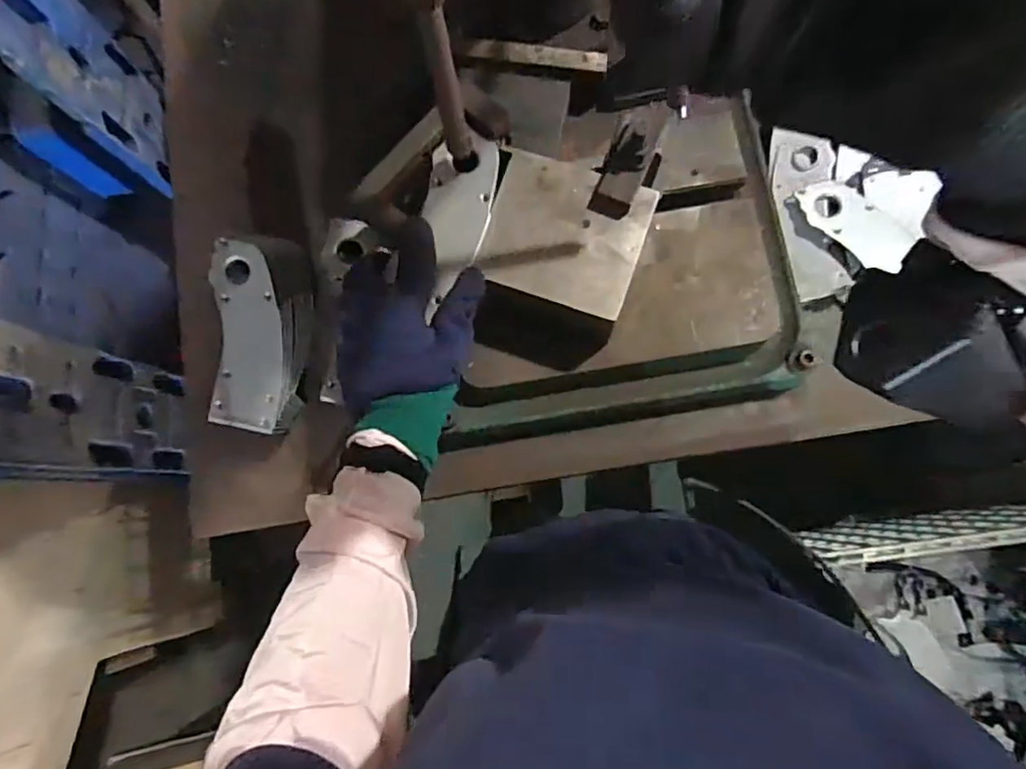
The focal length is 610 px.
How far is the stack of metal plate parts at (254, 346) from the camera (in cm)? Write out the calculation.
Edge pixels: (262, 235), (261, 434)
Actual size ~ 19.8 cm
Size in the image = sqrt((262 - 261)**2 + (434 - 235)**2) = 199 px
Depth = focal length * actual size / size in the image = 610 * 19.8 / 199 = 60.7 cm
